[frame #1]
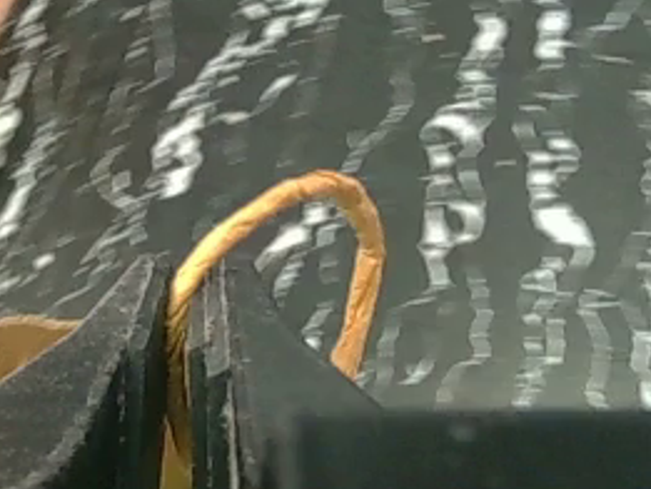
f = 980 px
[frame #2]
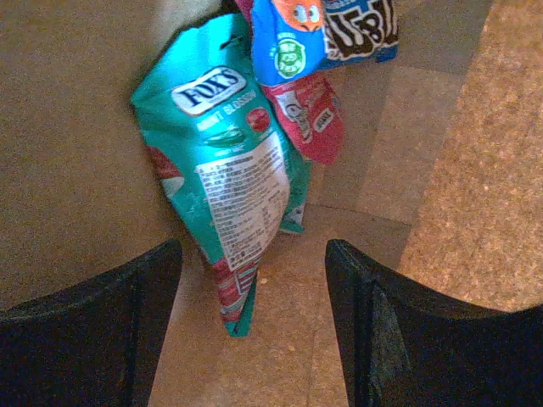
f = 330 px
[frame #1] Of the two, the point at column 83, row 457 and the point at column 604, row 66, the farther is the point at column 604, row 66.
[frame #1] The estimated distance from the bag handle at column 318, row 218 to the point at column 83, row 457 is 46 centimeters.
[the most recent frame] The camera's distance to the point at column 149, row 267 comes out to 11 centimeters.
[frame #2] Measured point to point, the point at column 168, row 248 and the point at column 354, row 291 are 7 centimeters apart.
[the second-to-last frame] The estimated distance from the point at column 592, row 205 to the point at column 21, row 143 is 34 centimeters.
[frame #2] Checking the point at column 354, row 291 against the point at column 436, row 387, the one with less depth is the point at column 436, row 387.
